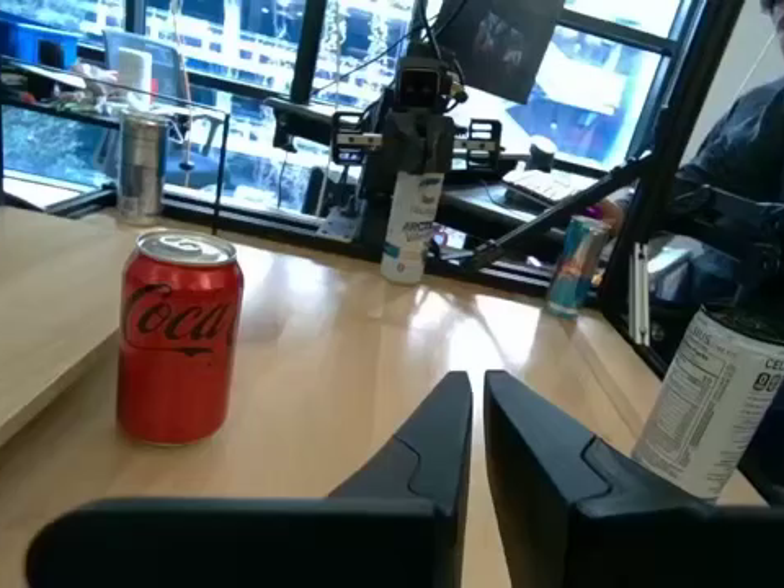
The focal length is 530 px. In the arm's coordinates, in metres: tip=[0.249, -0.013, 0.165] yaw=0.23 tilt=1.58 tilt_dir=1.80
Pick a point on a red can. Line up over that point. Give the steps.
Red can: at (182, 280)
Spot straight below the gripper: below the image
Error right in the image ≈ -0.127 m
Error up in the image ≈ 0.171 m
Image right, in the arm's axes = (cos(yaw), sin(yaw)) = (cos(0.23), sin(0.23)) = (0.974, 0.228)
Image up, in the arm's axes = (-sin(yaw), cos(yaw)) = (-0.228, 0.974)
Move = error right × image right + error up × image up = -0.127 × (0.974, 0.228) + 0.171 × (-0.228, 0.974) = (-0.163, 0.138) m
New position = tip + move = (0.249, -0.013) + (-0.163, 0.138) = (0.086, 0.125) m
Distance to move = √((-0.163)² + 0.138²) = 0.214 m
Lined up before the move (within 0.02 m)? 0.214 ≥ 0.02, so no
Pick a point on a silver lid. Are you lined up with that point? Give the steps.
Silver lid: at (182, 247)
Spot straight below the gripper: below the image
Error right in the image ≈ -0.138 m
Error up in the image ≈ 0.192 m
Image right, in the arm's axes = (cos(yaw), sin(yaw)) = (cos(0.23), sin(0.23)) = (0.974, 0.228)
Image up, in the arm's axes = (-sin(yaw), cos(yaw)) = (-0.228, 0.974)
Move = error right × image right + error up × image up = -0.138 × (0.974, 0.228) + 0.192 × (-0.228, 0.974) = (-0.178, 0.156) m
New position = tip + move = (0.249, -0.013) + (-0.178, 0.156) = (0.071, 0.143) m
Distance to move = √((-0.178)² + 0.156²) = 0.237 m
Lined up (within 0.02 m)? 0.237 ≥ 0.02, so no
